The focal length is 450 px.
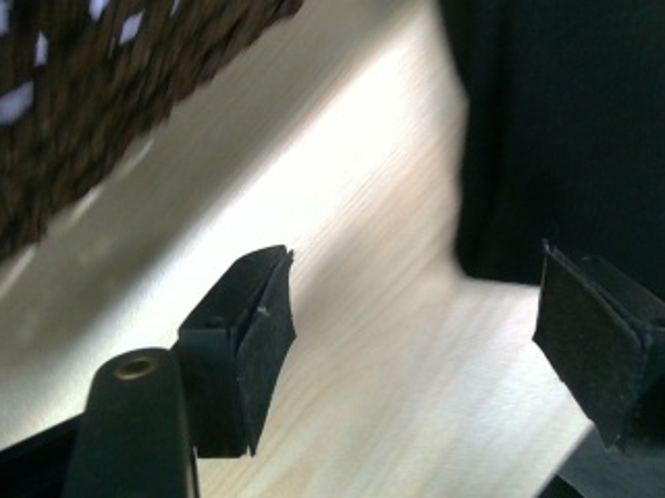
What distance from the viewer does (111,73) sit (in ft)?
0.336

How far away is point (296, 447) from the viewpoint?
0.494ft

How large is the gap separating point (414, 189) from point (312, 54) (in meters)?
0.055

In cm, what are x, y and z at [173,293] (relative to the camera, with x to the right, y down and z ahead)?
(-4.9, 1.4, 14.6)

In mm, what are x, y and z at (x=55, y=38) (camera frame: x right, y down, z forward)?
(-49, -37, 84)

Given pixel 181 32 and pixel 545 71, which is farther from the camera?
pixel 545 71

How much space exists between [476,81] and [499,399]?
110mm

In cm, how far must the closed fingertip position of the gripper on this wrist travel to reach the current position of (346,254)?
4.1

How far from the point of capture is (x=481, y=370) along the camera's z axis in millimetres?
153

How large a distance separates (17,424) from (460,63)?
18.0 cm

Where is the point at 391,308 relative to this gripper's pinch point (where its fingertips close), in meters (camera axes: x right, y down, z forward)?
(0.000, 0.012, 0.039)

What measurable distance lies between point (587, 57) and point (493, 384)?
0.394 feet

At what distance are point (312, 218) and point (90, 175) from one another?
2.53 inches

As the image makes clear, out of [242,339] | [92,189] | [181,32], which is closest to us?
[242,339]

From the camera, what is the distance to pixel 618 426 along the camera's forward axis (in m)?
0.069

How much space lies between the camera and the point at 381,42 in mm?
147

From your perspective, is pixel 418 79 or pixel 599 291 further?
pixel 418 79

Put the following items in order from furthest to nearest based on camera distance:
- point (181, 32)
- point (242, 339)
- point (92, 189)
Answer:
1. point (92, 189)
2. point (181, 32)
3. point (242, 339)

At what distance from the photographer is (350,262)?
15.0cm

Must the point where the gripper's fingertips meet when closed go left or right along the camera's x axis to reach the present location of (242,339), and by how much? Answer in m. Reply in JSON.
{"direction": "left", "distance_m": 0.034}

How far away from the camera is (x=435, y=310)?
0.498ft

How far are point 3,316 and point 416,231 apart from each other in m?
0.129

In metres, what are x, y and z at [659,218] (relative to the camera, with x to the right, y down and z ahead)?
(0.119, -0.011, 0.154)

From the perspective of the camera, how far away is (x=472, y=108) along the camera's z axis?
0.150 metres

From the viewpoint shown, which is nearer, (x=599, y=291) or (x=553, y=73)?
(x=599, y=291)

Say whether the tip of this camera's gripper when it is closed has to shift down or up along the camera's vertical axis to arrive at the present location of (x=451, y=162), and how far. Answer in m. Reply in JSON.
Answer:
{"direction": "up", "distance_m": 0.037}

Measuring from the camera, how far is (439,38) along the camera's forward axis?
14.8cm
